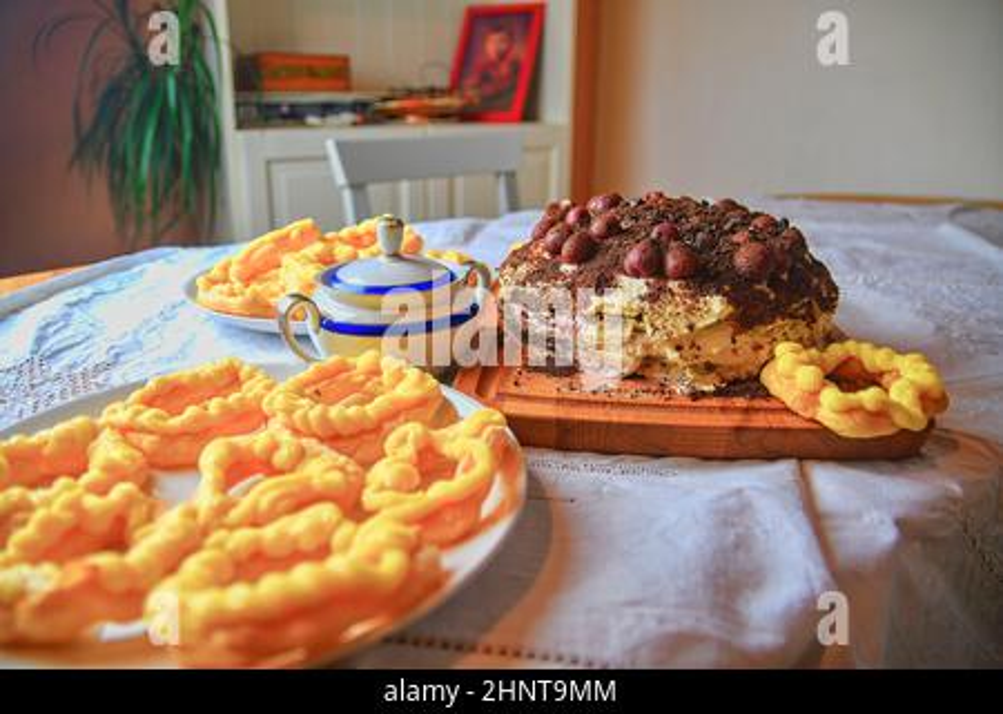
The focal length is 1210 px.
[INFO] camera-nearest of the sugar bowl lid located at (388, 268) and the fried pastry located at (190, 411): the fried pastry
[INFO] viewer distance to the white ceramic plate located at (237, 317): 87.7 cm
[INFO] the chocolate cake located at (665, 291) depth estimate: 74.5 cm
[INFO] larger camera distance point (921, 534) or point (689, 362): point (689, 362)
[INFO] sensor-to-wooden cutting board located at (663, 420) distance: 70.6 cm
